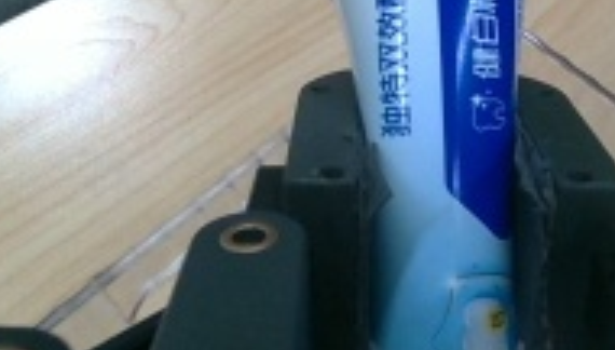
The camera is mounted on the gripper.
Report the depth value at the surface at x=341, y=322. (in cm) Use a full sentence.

The z-distance from the camera to the surface at x=341, y=322 is 8 cm.

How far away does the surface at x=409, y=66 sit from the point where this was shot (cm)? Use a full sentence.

In camera coordinates, the surface at x=409, y=66 has a depth of 9 cm.

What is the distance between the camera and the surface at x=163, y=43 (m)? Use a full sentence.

From where the picture was taken, the surface at x=163, y=43 is about 0.29 m away.

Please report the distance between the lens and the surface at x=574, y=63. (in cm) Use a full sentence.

From where the picture was taken, the surface at x=574, y=63 is about 27 cm away.

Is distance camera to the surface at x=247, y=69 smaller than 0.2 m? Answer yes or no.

No.

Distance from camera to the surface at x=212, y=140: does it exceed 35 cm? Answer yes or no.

No.

